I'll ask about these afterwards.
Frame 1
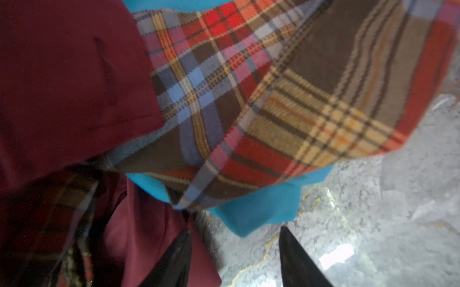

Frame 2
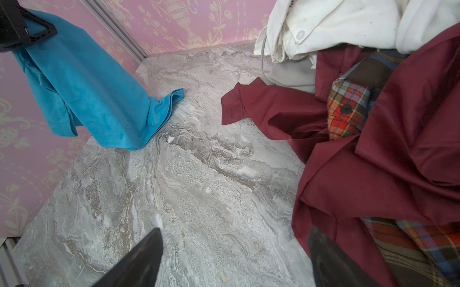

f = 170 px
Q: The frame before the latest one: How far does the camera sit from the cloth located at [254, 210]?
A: The camera is 9.6 cm from the cloth located at [254, 210].
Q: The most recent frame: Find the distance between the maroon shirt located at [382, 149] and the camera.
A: It's about 17.0 cm away.
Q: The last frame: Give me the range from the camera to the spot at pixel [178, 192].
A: It's 34.5 cm away.
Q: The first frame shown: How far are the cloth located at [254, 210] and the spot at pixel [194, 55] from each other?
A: About 8.4 cm apart.
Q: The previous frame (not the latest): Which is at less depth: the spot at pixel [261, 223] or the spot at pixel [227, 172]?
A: Pretty sure it's the spot at pixel [227, 172].
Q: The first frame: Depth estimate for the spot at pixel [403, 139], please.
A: It's 5.5 cm away.
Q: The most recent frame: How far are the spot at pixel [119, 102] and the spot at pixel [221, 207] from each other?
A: Roughly 34.8 cm.
